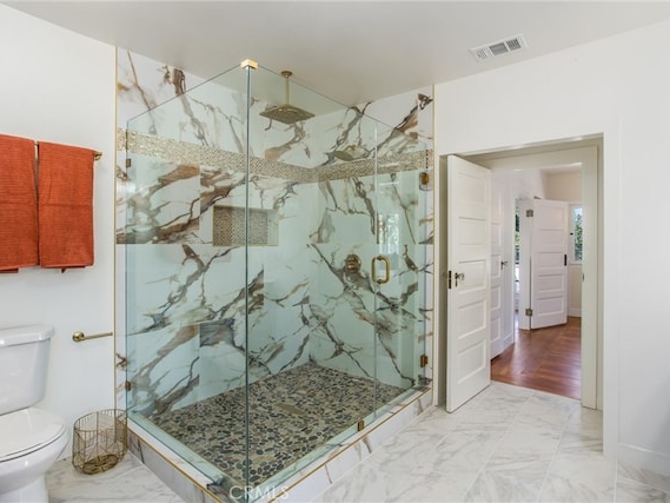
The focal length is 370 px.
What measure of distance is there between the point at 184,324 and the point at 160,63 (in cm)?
174

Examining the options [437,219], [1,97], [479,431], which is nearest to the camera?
[1,97]

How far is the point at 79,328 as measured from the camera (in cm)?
221

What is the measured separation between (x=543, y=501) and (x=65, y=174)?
2.92m

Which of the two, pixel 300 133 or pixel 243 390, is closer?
pixel 243 390

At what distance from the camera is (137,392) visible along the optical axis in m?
2.44

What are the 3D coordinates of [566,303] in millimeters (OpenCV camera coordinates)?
(3597, 803, 5716)

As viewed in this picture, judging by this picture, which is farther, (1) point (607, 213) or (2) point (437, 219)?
(2) point (437, 219)

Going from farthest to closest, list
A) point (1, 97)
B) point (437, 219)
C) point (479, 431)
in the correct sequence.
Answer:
point (437, 219) > point (479, 431) > point (1, 97)

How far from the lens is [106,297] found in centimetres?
232

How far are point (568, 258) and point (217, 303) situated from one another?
18.9 ft

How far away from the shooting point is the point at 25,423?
5.65ft

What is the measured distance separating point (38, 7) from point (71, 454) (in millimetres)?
2409

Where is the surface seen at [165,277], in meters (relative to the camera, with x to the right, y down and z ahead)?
(-1.08, 0.17, 2.42)

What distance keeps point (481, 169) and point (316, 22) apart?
5.64 feet

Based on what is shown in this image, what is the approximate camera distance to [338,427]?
2305 mm

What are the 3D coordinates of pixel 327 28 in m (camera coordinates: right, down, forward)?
(-0.04, -1.24, 2.09)

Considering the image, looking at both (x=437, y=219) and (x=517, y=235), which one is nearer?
(x=437, y=219)

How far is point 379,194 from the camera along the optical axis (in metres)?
2.81

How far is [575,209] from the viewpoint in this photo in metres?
6.19

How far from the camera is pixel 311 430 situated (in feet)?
7.50

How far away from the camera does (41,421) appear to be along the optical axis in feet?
5.74

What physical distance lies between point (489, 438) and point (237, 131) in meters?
2.41
